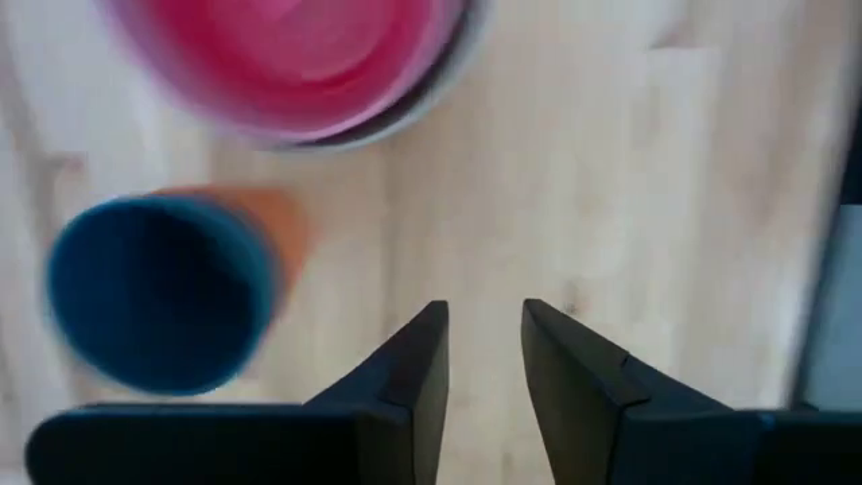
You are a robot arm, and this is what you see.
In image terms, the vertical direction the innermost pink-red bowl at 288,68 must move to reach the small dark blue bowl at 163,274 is down.
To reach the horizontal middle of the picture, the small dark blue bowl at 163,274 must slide right.
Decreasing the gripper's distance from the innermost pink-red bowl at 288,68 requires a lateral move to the left.
